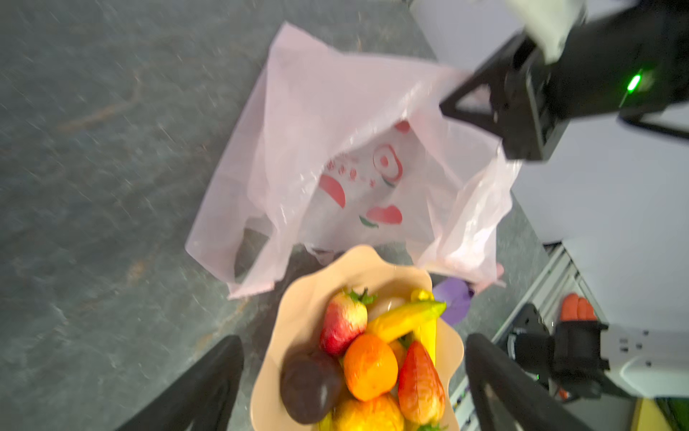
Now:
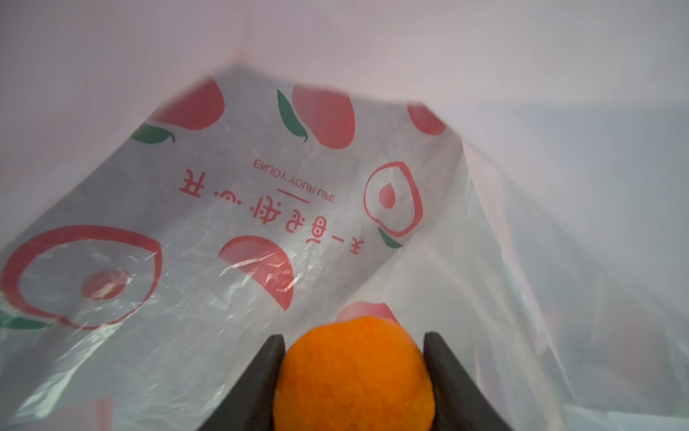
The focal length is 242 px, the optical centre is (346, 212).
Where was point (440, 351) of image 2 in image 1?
on the gripper
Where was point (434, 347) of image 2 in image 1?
on the gripper
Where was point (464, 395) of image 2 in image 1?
on the gripper
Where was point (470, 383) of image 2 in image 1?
on the gripper
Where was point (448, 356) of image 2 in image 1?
on the gripper
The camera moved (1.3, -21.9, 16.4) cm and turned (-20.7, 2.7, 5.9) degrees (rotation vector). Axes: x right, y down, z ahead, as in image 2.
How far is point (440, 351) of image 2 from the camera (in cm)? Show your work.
Same point in image 1: it moves with the camera, so can't triangulate
Depth by eye ≈ 8.2 cm
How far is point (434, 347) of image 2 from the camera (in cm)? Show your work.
Same point in image 1: it moves with the camera, so can't triangulate
Depth by eye ≈ 8.4 cm
